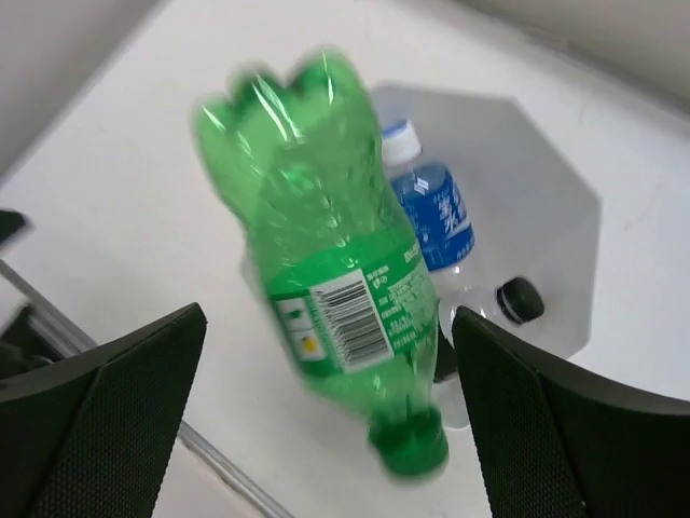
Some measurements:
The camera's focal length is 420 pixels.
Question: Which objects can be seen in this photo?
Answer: Green bottle, blue-label bottle, black-capped bottle, pale container, gripper fingers

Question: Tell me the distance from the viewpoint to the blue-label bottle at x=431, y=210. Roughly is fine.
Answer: 0.32 m.

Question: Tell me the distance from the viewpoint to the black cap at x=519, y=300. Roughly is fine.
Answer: 0.30 m.

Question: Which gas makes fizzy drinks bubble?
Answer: Carbon dioxide

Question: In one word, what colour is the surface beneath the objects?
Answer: White

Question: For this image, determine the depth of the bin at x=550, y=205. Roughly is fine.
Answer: 0.27 m.

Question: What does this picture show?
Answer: A gripper holds a green plastic bottle with its cap pointing down, above a pale container with other bottles in it on a white surface.

